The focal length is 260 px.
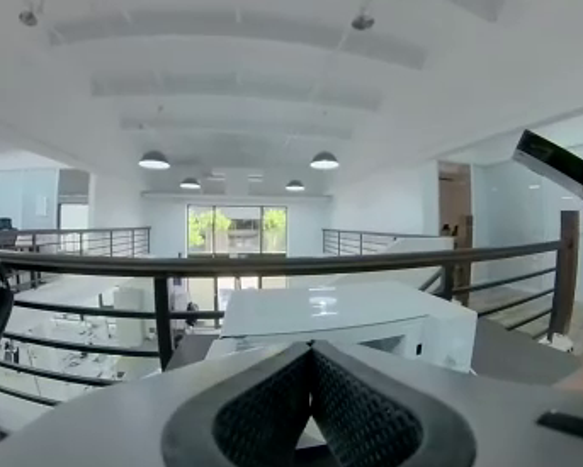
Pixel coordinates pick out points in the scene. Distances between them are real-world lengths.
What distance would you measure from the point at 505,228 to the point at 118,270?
6097mm

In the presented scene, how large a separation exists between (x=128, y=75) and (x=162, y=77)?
26.88 inches

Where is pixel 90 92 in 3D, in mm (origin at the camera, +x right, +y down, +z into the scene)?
(-4035, -2687, 4014)

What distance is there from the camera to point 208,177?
7.637 metres

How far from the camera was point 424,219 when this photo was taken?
4596mm

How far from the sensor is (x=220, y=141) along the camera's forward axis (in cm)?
678.1

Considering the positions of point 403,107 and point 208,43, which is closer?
point 208,43

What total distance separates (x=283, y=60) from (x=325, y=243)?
565.7cm

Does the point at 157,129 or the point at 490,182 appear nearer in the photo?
the point at 490,182

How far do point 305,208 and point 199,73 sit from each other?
4.985 metres

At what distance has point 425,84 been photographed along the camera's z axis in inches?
142.97

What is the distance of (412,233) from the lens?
4.932 m

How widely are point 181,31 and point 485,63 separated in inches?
169.32

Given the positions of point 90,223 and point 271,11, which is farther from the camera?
point 90,223

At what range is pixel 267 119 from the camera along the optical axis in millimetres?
6056

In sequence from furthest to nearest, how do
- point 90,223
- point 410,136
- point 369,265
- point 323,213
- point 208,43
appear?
point 323,213 → point 90,223 → point 410,136 → point 208,43 → point 369,265

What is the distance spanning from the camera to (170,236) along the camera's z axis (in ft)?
24.796

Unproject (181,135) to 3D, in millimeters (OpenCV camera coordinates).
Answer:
(-2964, -2567, 6316)

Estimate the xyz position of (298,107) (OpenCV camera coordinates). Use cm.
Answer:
(12.7, -293.1, 558.5)

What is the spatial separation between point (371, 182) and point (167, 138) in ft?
18.150

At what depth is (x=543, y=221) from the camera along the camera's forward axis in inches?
137.10

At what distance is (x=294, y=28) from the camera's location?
3.174m

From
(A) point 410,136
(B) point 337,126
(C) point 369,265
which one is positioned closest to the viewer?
(C) point 369,265
